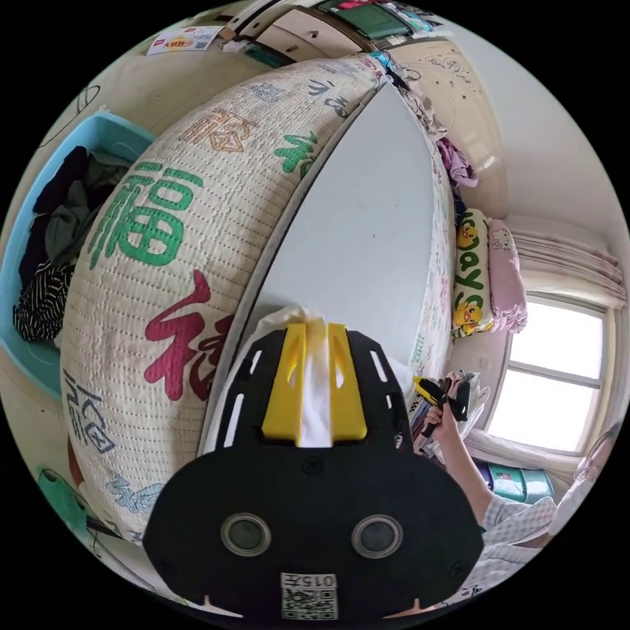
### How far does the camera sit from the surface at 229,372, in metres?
0.14 m from the camera.

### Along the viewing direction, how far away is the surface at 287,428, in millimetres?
Maybe 62 mm.

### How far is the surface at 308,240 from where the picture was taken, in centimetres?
Maybe 17 cm.

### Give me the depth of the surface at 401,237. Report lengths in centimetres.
The camera is 31 cm from the surface at 401,237.

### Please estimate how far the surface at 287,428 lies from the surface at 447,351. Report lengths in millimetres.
Roughly 1556 mm in a straight line.

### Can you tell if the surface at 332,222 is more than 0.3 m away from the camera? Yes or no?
No

